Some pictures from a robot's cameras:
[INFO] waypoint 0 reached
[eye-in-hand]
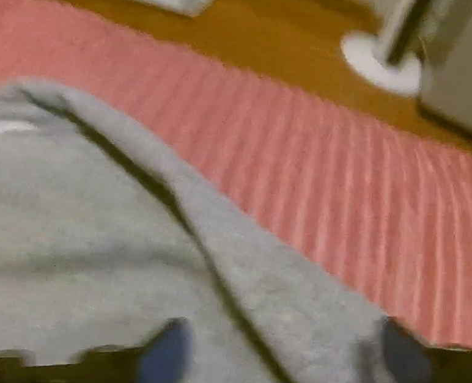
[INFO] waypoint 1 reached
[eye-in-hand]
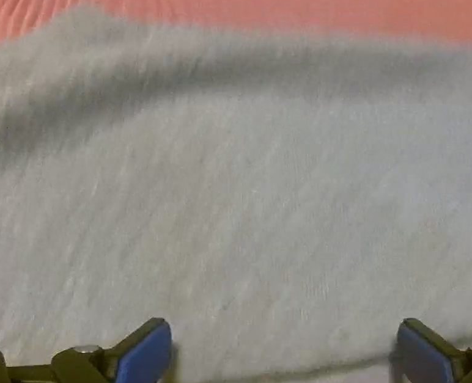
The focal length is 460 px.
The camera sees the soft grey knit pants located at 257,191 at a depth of 21 centimetres.
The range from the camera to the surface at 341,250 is 19 centimetres.
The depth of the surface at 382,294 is 17 centimetres.
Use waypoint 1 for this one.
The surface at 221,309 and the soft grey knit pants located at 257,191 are 6 centimetres apart.
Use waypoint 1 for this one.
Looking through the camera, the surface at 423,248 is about 19 centimetres away.
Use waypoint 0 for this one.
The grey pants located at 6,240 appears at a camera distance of 19 centimetres.
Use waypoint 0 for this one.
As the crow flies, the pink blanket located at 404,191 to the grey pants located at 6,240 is 22 centimetres.
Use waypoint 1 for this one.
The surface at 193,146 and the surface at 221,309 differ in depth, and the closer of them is the surface at 221,309.
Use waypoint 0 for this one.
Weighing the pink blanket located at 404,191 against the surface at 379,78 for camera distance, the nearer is the pink blanket located at 404,191.
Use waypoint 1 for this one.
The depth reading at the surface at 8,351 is 15 centimetres.
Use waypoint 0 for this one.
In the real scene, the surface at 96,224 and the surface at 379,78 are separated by 125 centimetres, point to point.
